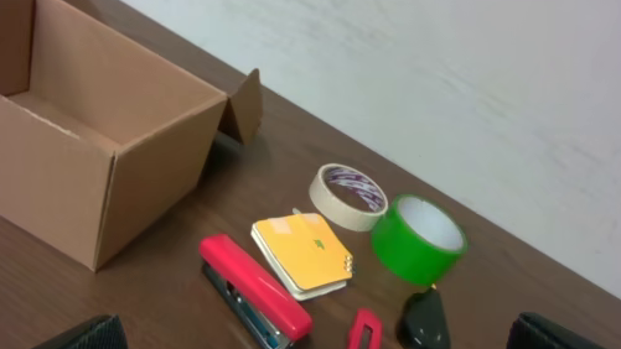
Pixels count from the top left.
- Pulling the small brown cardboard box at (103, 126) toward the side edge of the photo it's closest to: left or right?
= left
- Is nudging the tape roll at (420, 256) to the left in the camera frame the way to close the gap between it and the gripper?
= yes
